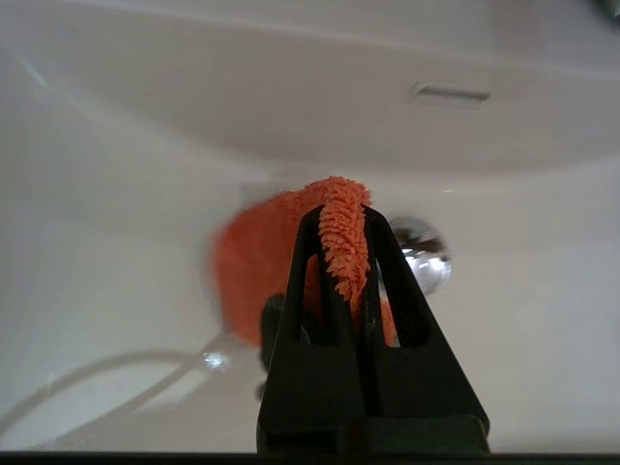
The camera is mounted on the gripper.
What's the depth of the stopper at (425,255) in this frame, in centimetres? 35.7
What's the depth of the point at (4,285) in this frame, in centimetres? 20.9
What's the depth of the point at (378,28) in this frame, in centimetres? 27.0
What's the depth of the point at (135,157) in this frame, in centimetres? 29.1
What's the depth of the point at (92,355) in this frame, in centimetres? 24.9
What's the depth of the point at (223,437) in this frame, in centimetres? 27.8
